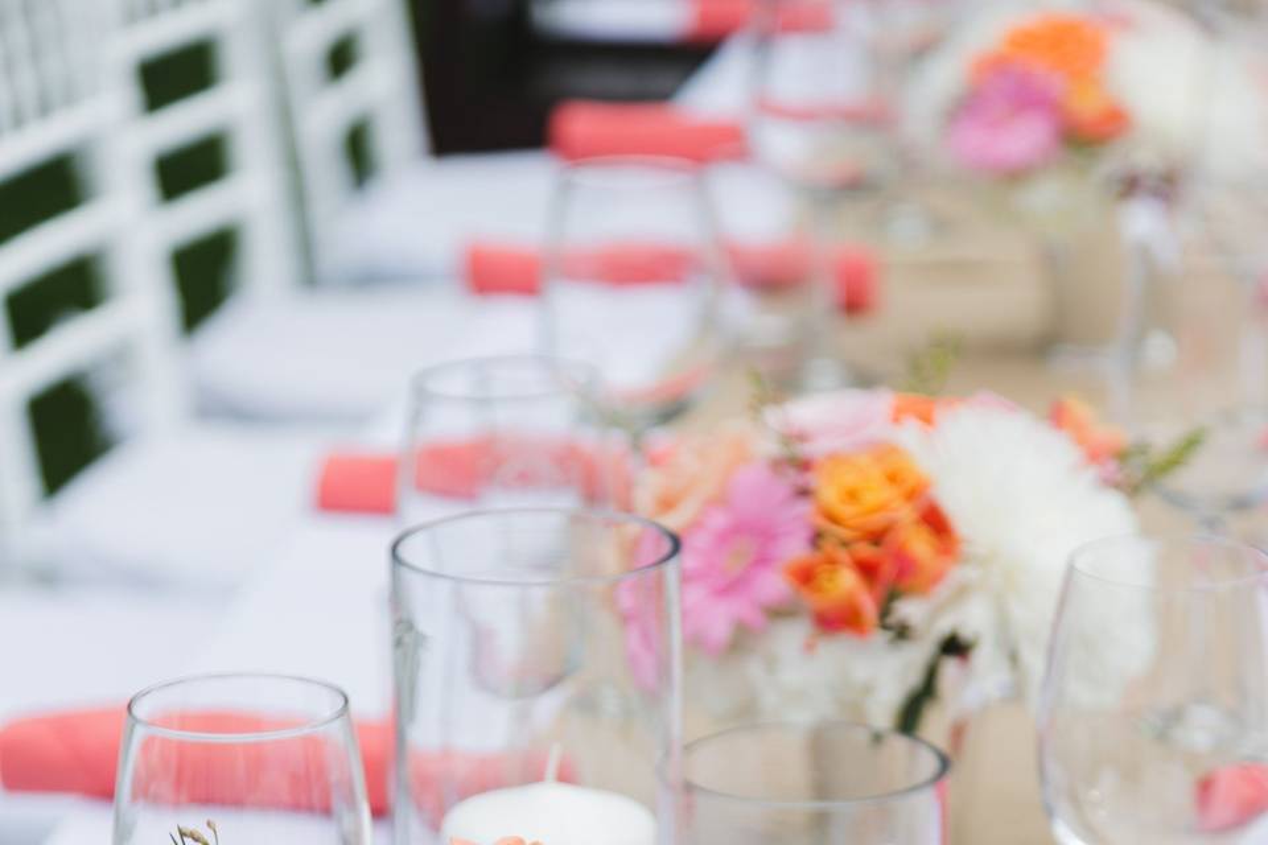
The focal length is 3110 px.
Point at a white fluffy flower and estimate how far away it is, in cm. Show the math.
Location: (1011, 530)
Endpoints: (1005, 411), (1032, 699)
Size in the image = √((1032 − 1005)² + (699 − 411)²) = 289 px
Actual size ≈ 11.6 cm
Depth = focal length × actual size ÷ size in the image = 3110 × 11.6 ÷ 289 = 124.8 cm
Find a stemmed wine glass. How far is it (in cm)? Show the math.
Location: (637, 283)
Endpoints: (621, 156), (653, 425)
Size in the image = √((653 − 621)² + (425 − 156)²) = 271 px
Actual size ≈ 14.8 cm
Depth = focal length × actual size ÷ size in the image = 3110 × 14.8 ÷ 271 = 169.8 cm
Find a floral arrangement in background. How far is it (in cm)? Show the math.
Location: (884, 544)
Endpoints: (622, 608), (1197, 445)
Size in the image = √((1197 − 622)² + (608 − 445)²) = 598 px
Actual size ≈ 23.8 cm
Depth = focal length × actual size ÷ size in the image = 3110 × 23.8 ÷ 598 = 123.8 cm
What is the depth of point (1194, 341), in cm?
176.5
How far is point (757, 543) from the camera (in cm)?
124.6
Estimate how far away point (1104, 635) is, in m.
1.13
